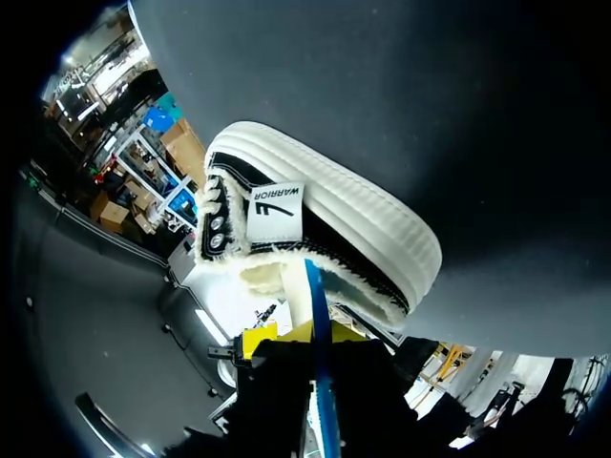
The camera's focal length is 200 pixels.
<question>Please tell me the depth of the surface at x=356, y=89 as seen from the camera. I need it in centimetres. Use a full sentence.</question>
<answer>The z-distance from the camera to the surface at x=356, y=89 is 6.3 cm.</answer>
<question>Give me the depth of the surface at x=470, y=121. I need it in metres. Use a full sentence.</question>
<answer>From the viewpoint of this photo, the surface at x=470, y=121 is 0.041 m away.</answer>
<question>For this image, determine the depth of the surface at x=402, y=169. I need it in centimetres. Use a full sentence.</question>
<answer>The surface at x=402, y=169 appears at a camera distance of 8.3 cm.</answer>
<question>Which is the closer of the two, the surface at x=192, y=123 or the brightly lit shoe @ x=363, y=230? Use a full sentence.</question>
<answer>In this photo, of the surface at x=192, y=123 and the brightly lit shoe @ x=363, y=230, the one closer to the camera is the brightly lit shoe @ x=363, y=230.</answer>
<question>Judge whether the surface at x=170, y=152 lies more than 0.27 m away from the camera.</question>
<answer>Yes.</answer>
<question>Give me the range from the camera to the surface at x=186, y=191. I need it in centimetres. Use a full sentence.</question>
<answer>The distance from the camera to the surface at x=186, y=191 is 237.5 cm.</answer>
